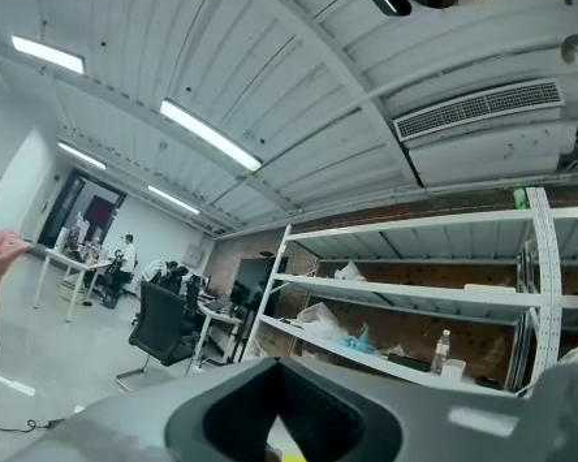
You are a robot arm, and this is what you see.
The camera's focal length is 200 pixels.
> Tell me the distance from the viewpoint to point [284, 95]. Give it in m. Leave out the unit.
1.61
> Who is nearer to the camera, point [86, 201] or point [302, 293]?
point [302, 293]
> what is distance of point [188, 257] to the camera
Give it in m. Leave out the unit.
4.26
